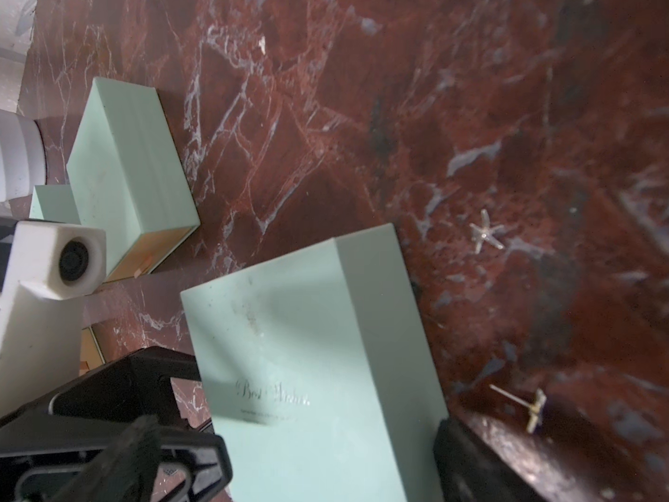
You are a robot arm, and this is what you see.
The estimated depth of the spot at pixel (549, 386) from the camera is 0.097 metres.
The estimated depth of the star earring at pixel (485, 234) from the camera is 0.100 metres.
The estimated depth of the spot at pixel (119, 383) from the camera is 0.155 metres.
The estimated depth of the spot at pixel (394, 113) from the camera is 0.109 metres.
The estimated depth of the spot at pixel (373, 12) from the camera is 0.108 metres.
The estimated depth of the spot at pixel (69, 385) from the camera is 0.131 metres.
